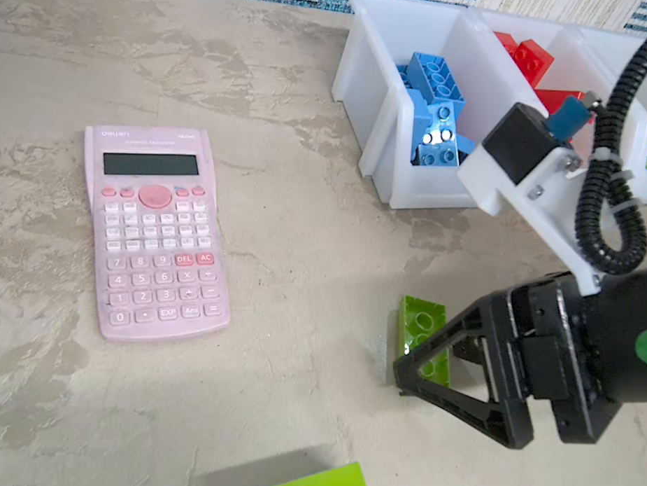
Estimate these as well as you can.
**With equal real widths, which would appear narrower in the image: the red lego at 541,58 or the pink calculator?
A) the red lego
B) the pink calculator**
A

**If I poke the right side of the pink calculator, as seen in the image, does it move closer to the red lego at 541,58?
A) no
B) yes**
A

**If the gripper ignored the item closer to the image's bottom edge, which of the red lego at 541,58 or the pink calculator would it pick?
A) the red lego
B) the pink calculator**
A

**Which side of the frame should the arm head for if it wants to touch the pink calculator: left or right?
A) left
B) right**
A

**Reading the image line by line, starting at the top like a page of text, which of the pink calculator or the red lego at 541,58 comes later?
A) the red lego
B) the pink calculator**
B

